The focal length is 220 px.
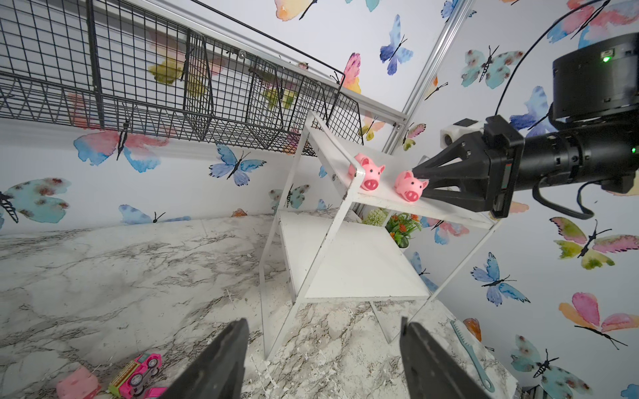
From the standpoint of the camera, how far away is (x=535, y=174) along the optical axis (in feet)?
0.71

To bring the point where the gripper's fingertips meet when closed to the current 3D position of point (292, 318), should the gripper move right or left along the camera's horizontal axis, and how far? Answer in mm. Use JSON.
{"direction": "left", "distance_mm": 45}

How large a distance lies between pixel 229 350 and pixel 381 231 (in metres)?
0.52

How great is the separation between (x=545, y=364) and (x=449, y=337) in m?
0.25

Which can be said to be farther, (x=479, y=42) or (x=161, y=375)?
(x=479, y=42)

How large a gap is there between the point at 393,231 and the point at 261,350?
436 mm

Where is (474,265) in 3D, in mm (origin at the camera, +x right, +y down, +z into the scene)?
(475, 183, 701)

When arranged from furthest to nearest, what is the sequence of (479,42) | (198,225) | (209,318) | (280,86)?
1. (479,42)
2. (198,225)
3. (280,86)
4. (209,318)

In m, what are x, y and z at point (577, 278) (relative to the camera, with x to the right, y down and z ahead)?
(0.617, 0.169, 0.540)

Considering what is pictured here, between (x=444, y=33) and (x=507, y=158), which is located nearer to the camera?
(x=507, y=158)

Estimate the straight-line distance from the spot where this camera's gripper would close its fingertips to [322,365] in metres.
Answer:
0.40

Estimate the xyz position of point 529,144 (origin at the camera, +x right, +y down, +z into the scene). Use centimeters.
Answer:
(20.1, -5.4, 21.8)

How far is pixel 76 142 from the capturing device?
37.3 cm

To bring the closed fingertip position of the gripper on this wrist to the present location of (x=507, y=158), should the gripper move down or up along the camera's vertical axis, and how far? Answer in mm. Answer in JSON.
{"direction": "up", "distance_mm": 90}

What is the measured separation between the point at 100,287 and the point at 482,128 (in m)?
0.62

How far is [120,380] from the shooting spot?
0.28 metres

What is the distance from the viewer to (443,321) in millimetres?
652

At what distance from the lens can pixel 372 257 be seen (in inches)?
18.32

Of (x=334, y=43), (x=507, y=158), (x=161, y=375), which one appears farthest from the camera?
(x=334, y=43)

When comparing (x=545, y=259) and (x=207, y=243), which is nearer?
(x=207, y=243)

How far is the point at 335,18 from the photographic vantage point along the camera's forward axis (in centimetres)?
49.2

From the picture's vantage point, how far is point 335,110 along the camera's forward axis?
0.62 metres

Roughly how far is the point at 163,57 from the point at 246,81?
0.14 metres

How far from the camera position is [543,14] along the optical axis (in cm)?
54.4

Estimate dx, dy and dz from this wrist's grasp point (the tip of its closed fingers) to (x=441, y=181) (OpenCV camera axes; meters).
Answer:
(0.147, -0.076, 0.182)

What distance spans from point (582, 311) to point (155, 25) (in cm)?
101.9

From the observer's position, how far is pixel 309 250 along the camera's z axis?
0.41 meters
